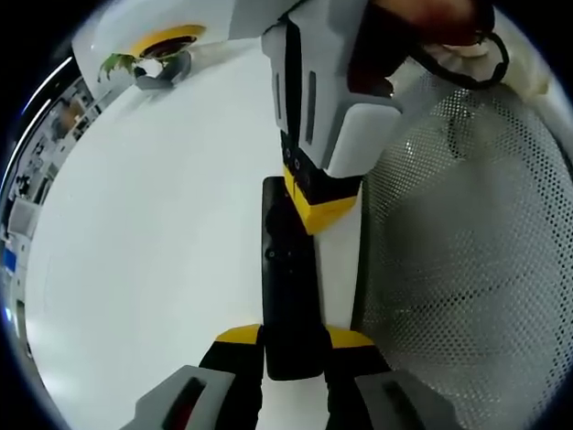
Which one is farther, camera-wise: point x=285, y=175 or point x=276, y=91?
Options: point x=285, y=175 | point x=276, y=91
point x=285, y=175
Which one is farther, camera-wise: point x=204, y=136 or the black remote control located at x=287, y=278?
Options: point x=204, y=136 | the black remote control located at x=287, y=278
point x=204, y=136
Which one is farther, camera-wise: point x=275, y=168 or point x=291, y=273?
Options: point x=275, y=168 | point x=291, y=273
point x=275, y=168
